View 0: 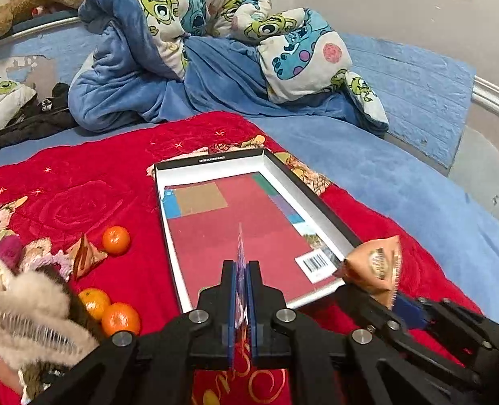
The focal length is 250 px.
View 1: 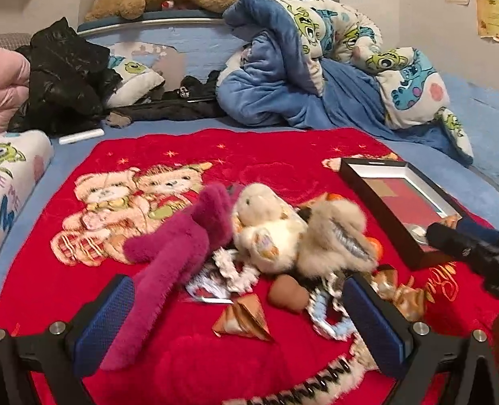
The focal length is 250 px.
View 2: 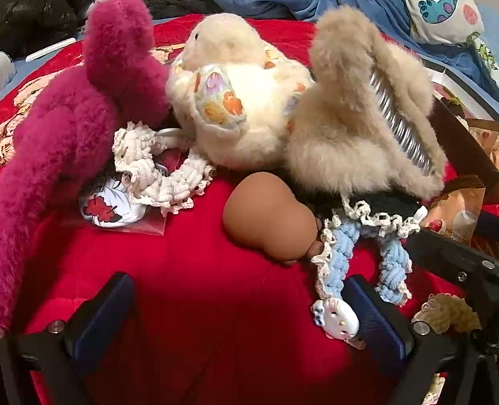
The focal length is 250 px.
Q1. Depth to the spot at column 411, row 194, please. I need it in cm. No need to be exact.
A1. 11 cm

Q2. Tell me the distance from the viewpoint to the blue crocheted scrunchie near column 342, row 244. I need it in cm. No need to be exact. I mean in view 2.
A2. 10 cm

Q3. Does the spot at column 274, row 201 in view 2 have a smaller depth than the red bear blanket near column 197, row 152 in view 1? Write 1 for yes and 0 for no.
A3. 1

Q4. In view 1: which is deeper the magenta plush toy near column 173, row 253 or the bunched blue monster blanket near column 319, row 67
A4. the bunched blue monster blanket

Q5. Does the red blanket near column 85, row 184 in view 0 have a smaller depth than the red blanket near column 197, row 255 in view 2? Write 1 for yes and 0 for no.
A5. 0

